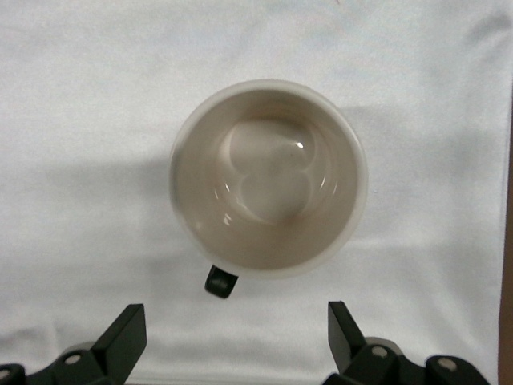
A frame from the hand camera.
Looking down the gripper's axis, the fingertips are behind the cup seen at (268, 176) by 0.070 metres.
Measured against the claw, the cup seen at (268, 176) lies right.
